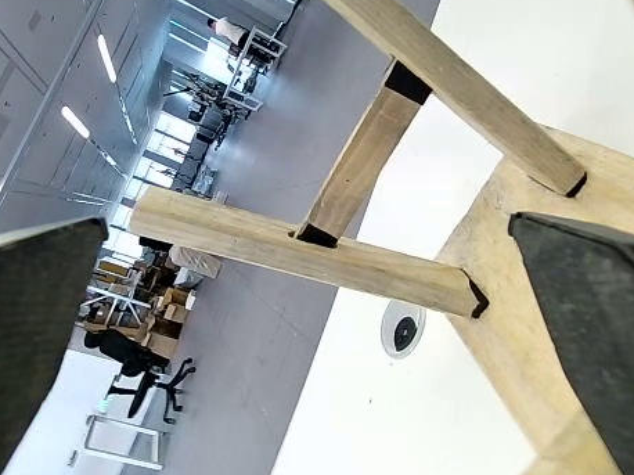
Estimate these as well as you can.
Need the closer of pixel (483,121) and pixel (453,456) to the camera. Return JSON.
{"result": "pixel (483,121)"}
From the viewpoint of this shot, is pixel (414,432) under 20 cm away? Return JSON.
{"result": false}
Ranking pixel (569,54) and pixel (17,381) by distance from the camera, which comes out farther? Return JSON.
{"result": "pixel (569,54)"}
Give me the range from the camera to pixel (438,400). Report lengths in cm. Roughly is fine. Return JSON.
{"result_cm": 27}
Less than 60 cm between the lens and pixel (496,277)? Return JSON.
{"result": true}
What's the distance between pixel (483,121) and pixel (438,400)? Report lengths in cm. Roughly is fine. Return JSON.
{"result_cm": 17}
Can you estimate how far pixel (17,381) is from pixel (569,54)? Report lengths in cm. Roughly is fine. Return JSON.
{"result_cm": 34}
